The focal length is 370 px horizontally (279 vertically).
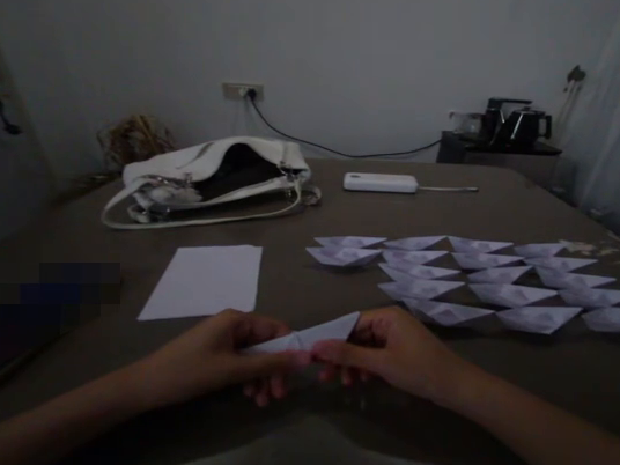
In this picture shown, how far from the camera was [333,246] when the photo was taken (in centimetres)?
48.4

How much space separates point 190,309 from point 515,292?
34.1 centimetres

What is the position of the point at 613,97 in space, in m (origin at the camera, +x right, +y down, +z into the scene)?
(1.143, -0.677, 1.174)

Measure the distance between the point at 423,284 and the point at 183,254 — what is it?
11.89 inches

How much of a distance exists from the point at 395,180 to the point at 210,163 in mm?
343

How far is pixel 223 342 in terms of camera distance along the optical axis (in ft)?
0.938

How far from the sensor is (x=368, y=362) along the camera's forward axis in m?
0.267

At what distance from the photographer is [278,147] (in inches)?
26.32

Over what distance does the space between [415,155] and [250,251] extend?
1.225m

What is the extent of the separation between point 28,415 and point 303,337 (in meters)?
0.161

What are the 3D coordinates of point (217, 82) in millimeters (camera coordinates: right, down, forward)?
(-356, -785, 1433)

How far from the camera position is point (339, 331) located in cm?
29.4

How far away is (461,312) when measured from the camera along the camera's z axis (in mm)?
358

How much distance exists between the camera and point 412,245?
1.572 ft

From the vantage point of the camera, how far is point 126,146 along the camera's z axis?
1.449 metres

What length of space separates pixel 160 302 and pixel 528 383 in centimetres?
49.2

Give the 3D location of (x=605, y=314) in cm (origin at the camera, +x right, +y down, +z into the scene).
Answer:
(29.9, 11.2, 34.7)

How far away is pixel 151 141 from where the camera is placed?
137.5 cm
